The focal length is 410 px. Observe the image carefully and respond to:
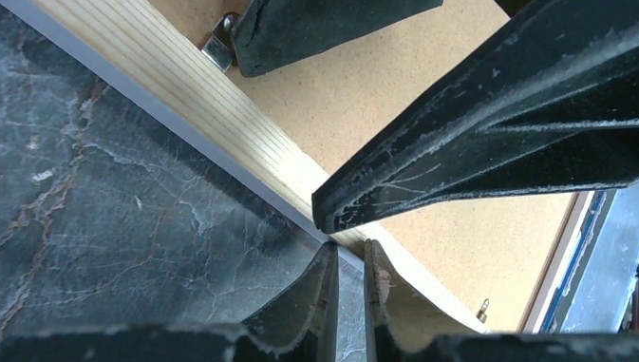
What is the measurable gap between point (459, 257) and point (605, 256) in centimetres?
42.9

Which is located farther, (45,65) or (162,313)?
(162,313)

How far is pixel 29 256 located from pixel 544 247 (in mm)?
330

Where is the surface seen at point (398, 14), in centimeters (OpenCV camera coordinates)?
(2.3, -4.7, 11.7)

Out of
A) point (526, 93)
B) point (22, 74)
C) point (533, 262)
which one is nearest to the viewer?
point (526, 93)

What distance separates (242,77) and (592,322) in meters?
0.637

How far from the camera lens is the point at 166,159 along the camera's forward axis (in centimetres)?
11.4

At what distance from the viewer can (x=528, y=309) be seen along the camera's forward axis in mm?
314

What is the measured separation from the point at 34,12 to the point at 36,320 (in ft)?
0.227

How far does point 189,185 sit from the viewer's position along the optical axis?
0.394 ft

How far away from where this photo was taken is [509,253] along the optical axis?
0.268 m

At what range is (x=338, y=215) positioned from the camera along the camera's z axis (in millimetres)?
79

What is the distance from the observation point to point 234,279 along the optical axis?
0.136m

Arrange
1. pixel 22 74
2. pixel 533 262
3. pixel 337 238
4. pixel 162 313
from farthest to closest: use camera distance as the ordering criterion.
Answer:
pixel 533 262 > pixel 337 238 > pixel 162 313 > pixel 22 74

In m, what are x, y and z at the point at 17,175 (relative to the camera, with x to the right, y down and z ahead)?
(-0.065, -0.001, 0.094)

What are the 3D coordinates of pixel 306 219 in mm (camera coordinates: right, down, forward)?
(-4, 12, 127)

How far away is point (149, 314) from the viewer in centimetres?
11.9

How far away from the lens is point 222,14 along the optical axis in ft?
0.354

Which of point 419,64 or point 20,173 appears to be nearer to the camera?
point 20,173

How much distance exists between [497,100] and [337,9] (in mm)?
59

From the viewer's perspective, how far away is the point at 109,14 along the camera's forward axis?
0.273 feet

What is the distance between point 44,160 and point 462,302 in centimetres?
21.2

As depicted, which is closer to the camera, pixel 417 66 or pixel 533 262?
pixel 417 66
